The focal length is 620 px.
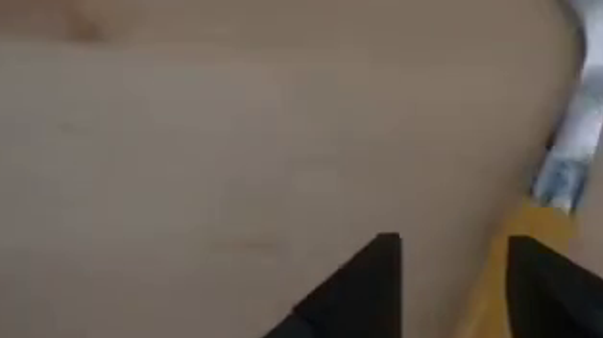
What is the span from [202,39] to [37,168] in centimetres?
4.6

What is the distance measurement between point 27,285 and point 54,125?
3.6cm

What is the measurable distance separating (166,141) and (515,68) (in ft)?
0.248

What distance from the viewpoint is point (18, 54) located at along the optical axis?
142mm

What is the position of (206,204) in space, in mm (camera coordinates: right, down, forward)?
(-20, 8, 139)

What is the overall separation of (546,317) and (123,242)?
9.5 centimetres

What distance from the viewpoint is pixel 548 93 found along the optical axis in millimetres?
123

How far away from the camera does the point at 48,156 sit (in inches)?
5.66

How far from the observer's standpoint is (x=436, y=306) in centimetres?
13.3

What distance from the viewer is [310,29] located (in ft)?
0.428

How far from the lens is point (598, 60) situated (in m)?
0.120

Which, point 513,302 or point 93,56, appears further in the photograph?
point 93,56

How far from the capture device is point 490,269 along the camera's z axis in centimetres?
12.7

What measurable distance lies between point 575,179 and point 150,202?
3.56 inches

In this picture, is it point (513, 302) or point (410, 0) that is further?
point (410, 0)

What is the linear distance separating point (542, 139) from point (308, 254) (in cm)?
5.6

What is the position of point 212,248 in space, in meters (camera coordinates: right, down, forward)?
(-0.019, 0.017, 0.140)

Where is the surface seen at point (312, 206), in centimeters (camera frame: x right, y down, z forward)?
(0.3, 0.8, 13.5)

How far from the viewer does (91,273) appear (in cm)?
14.6

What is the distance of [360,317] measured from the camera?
0.073 meters

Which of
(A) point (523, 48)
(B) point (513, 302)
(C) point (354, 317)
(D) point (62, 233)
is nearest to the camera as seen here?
(C) point (354, 317)

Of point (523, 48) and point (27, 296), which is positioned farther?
point (27, 296)

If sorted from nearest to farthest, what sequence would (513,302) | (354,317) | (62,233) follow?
(354,317) → (513,302) → (62,233)
